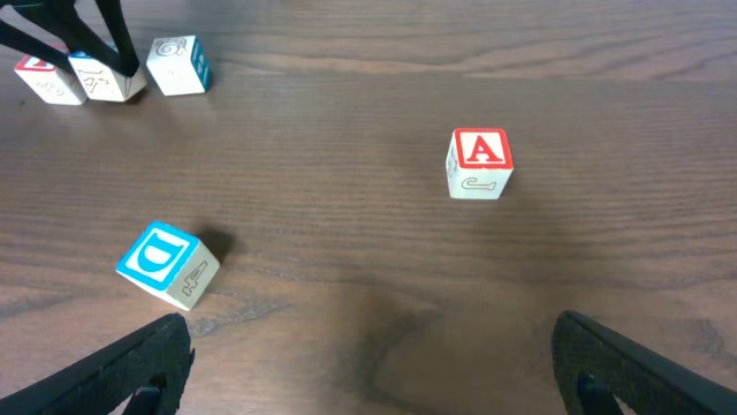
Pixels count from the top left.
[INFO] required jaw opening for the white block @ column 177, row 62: 3.9 centimetres
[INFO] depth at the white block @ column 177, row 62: 25.4 centimetres
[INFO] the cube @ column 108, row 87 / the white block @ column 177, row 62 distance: 5.2 centimetres
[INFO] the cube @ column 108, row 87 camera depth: 25.7 centimetres
